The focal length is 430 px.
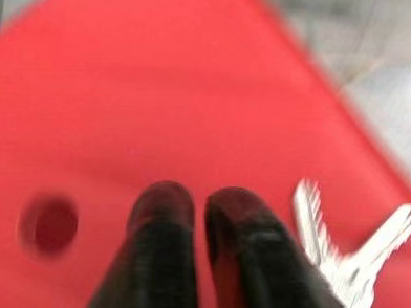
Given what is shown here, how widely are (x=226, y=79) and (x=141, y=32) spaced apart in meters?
0.057

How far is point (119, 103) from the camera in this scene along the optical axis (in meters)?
0.195

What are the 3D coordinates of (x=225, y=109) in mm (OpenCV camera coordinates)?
(8, -18, 173)

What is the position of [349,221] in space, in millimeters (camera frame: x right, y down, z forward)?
(47, 22, 140)

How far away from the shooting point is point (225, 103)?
17.4 cm

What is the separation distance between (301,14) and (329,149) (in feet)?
1.888

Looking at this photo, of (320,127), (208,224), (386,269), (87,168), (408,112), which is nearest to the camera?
(208,224)

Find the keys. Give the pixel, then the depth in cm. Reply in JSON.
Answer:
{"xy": [353, 260], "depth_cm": 13.5}

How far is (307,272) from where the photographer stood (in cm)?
6.4

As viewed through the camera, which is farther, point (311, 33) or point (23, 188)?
point (311, 33)

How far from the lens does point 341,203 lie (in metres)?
0.143

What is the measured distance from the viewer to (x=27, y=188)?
196mm

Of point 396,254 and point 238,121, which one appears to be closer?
point 396,254

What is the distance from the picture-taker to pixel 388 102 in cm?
58.5

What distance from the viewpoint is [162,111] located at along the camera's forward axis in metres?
0.185

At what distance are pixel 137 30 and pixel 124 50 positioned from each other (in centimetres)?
1.3

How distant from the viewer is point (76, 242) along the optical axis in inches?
6.93

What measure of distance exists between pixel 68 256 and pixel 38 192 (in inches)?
1.45
